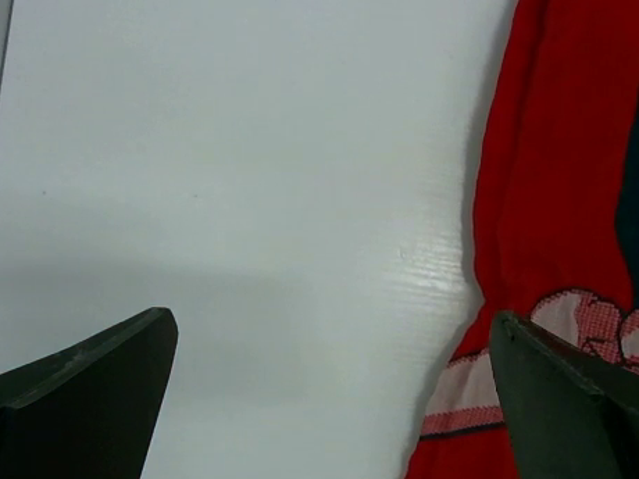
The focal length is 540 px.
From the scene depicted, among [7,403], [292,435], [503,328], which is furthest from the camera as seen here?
[292,435]

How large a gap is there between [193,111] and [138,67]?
4.1 centimetres

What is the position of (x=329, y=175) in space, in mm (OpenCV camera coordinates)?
(7, -38, 325)

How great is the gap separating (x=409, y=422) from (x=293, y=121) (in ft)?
0.628

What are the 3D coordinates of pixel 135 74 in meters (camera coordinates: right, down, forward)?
(-0.106, -0.096, 0.324)

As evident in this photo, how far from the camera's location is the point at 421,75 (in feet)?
1.067

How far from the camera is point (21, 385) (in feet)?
0.303

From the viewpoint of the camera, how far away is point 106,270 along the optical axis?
322mm

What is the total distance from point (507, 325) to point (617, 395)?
49 mm

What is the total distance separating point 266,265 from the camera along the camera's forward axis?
32.0 cm

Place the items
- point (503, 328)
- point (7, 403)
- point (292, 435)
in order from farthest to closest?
point (292, 435)
point (503, 328)
point (7, 403)

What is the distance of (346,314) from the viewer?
0.318 m

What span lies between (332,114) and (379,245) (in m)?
0.083

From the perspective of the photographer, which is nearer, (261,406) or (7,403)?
(7,403)

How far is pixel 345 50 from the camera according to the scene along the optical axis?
0.325 metres

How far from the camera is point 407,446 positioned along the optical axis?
315 millimetres

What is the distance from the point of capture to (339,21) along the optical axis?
324mm

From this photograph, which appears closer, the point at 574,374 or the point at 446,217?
the point at 574,374

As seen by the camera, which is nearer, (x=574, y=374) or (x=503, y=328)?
(x=574, y=374)

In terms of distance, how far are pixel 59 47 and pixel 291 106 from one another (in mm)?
138

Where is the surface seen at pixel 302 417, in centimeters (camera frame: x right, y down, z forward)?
(-1.0, 10.4, 31.6)

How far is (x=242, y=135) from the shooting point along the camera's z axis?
324 millimetres

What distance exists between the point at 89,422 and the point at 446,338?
246 mm
